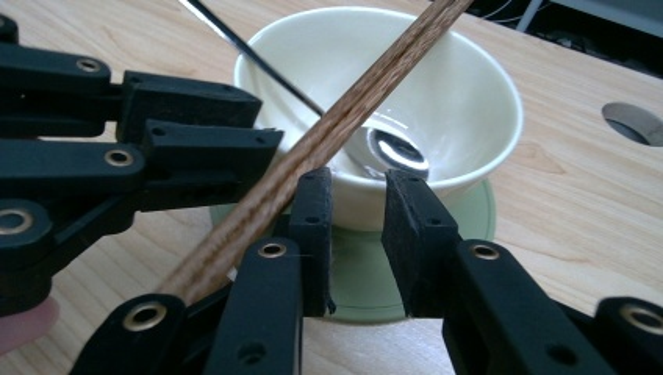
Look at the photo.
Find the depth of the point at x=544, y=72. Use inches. 11.5
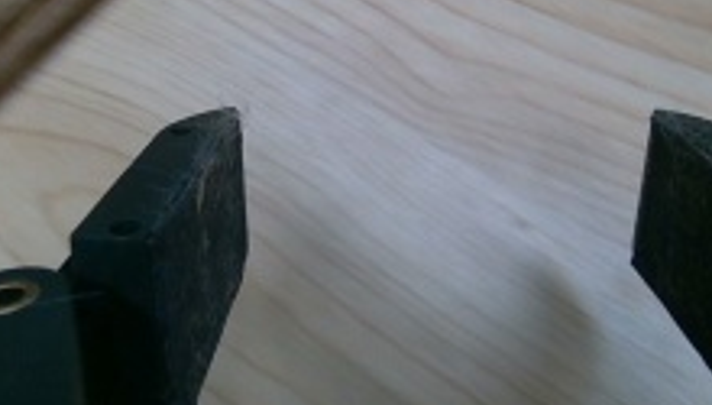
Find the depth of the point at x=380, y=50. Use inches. 5.4
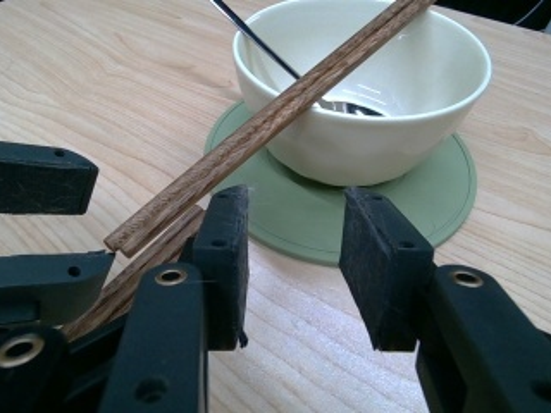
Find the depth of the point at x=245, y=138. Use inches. 4.8
